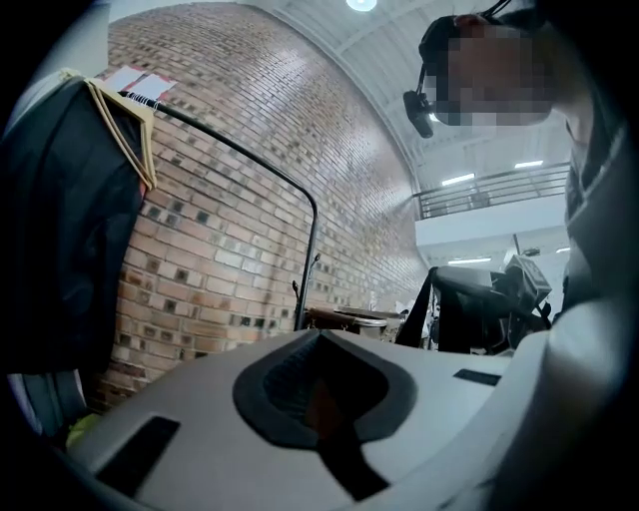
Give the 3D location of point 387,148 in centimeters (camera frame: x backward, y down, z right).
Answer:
(-274.2, -233.1, 145.3)

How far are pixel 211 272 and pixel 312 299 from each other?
575 mm

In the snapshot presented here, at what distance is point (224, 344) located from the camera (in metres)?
0.53

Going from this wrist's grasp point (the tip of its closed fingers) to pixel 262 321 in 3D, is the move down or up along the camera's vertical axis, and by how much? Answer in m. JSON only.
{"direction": "down", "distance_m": 0.274}

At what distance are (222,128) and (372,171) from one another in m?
1.83

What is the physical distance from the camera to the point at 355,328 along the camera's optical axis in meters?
0.57

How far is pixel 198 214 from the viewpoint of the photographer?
513mm

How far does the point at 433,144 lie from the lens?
12.426ft

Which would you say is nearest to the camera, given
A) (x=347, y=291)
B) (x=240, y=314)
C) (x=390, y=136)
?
(x=240, y=314)

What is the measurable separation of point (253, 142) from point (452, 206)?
15.610 feet

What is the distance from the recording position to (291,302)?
0.80 meters

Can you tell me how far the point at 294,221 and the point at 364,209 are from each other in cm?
93.4

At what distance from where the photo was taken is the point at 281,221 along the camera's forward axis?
80.1cm

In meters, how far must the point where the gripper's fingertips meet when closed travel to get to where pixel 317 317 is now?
0.66

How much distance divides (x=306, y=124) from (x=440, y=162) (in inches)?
220.99

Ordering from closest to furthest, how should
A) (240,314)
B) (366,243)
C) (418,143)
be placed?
(240,314)
(366,243)
(418,143)

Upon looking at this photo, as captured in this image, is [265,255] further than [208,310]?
Yes

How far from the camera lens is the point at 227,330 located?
54.9cm

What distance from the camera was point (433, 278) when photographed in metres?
0.18

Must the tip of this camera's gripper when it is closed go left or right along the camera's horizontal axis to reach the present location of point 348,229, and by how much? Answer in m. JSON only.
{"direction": "right", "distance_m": 0.226}

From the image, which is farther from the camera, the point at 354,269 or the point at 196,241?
the point at 354,269

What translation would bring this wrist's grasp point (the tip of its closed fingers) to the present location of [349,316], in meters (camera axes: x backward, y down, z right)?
(-0.475, 0.202, 0.109)

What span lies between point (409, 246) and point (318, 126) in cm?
265.9

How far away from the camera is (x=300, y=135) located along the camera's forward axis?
954 millimetres

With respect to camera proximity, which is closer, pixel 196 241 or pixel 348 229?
pixel 196 241

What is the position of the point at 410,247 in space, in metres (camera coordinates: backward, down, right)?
(-2.850, -0.156, 1.847)

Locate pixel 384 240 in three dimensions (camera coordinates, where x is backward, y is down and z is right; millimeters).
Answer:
(-1813, -183, 800)
